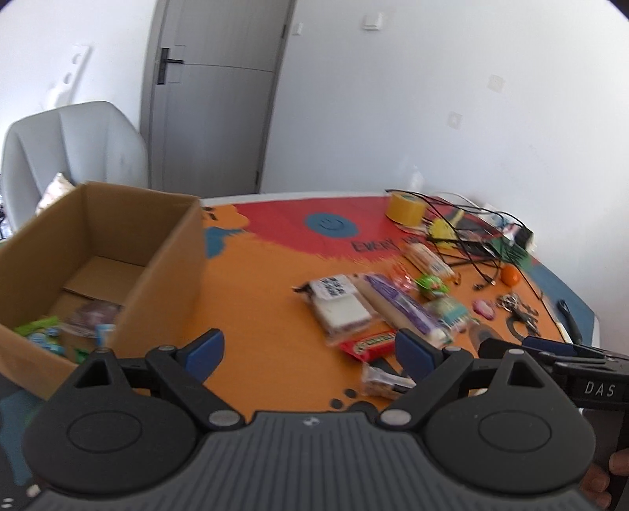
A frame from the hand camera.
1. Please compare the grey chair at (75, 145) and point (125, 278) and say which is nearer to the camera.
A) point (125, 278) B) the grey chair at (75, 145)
A
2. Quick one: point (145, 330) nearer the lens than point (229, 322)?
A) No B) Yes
B
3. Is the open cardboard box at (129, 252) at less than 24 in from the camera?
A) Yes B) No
A
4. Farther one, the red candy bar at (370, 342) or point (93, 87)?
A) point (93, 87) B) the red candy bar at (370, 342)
A
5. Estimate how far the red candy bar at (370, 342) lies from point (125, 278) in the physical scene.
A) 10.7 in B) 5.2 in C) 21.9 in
A
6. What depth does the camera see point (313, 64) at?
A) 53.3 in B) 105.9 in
A
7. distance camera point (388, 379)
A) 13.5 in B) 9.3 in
B
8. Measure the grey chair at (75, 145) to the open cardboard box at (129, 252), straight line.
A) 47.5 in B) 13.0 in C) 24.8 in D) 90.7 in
C
